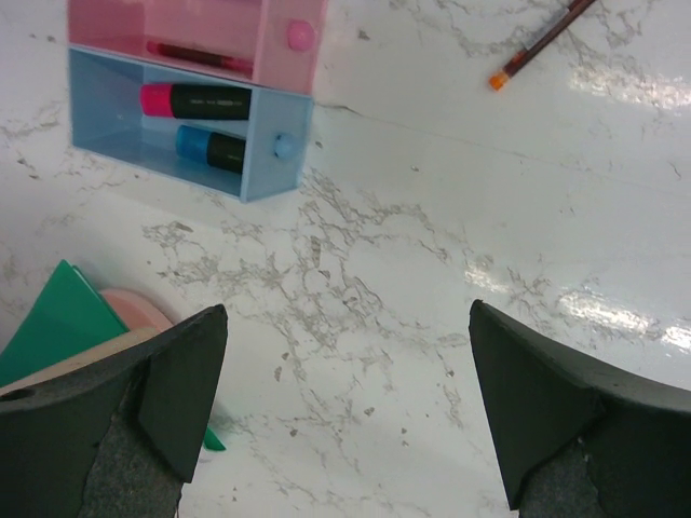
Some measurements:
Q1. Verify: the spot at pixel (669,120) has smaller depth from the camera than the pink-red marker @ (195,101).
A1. yes

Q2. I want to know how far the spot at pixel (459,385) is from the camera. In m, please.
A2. It's roughly 0.339 m from the lens.

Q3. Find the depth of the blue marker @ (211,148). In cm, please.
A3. Its depth is about 34.5 cm.

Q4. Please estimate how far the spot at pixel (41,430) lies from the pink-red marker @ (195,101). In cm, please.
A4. Roughly 32.7 cm in a straight line.

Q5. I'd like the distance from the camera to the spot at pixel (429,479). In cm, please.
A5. 36.7 cm.

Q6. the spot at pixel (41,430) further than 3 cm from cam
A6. yes

